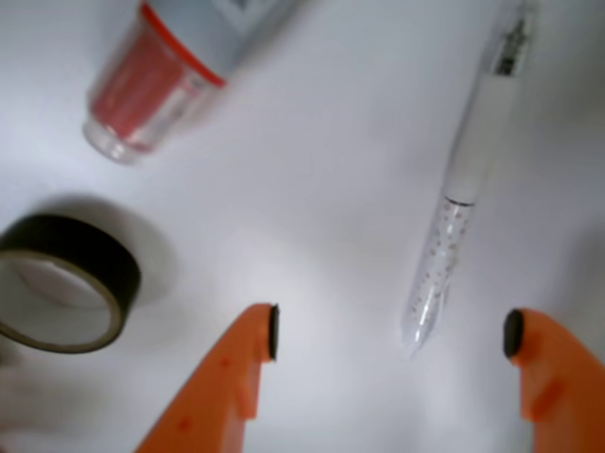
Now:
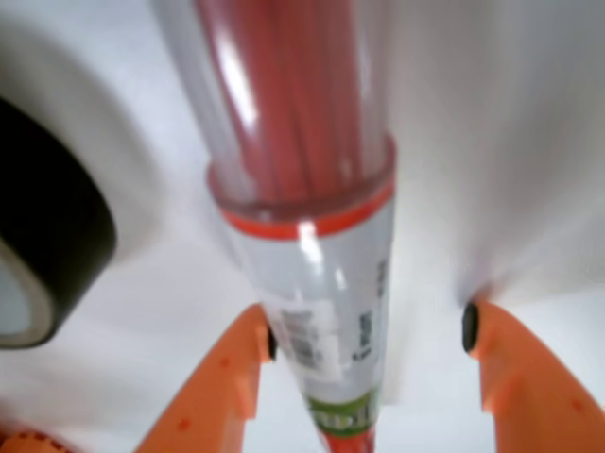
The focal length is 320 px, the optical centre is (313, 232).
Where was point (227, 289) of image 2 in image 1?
[188, 322]
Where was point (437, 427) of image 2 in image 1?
[298, 411]
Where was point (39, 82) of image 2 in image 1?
[130, 232]
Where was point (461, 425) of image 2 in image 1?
[312, 407]
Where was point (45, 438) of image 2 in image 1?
out of view
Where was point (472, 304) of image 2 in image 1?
on the gripper
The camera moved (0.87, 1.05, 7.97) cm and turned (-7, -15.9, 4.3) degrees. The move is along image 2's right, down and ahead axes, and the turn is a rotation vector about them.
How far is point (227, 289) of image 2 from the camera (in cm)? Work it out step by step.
Same point in image 1: (188, 322)
Lens distortion: small
Without the rotation = (188, 322) rotated by (7, 15.9, -4.3) degrees = (289, 282)
Parallax in x = 289 - 227 = 62 px
Pixels from centre = 289 - 313 = -24 px
Depth = (focal length × move right - pixels from centre × move ahead) / parallax = (320 × 0.87 - (-24) × 7.97) / 62 = (278.4 - (-191.28)) / 62 = 469.68 / 62 = 7.6 cm
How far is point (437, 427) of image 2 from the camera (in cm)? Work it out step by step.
Same point in image 1: (298, 411)
Lens distortion: small
Without the rotation = (298, 411) rotated by (7, 15.9, -4.3) degrees = (398, 364)
Parallax in y = 364 - 427 = -63 px
Pixels from centre = 364 - 232 = 132 px
Depth = (focal length × move down - pixels from centre × move ahead) / parallax = (320 × 1.05 - 132 × 7.97) / (-63) = (336 - 1052.04) / (-63) = -716.04 / (-63) = 11.4 cm
